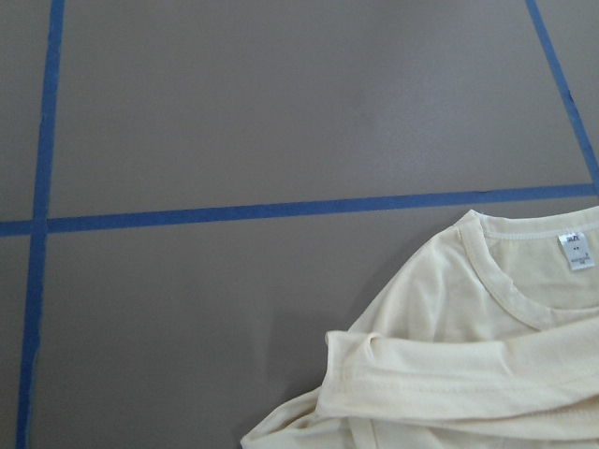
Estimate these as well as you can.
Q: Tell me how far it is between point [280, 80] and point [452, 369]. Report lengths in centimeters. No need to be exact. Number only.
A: 24
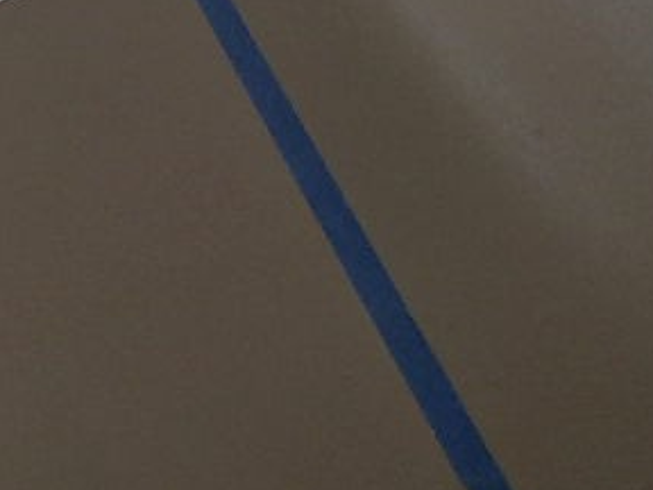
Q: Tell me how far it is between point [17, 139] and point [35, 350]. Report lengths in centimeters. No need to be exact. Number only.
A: 7
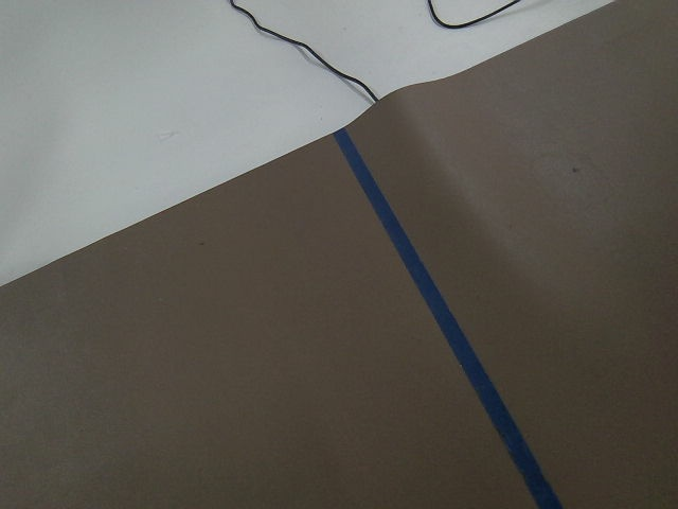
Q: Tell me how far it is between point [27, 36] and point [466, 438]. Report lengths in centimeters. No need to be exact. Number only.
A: 81
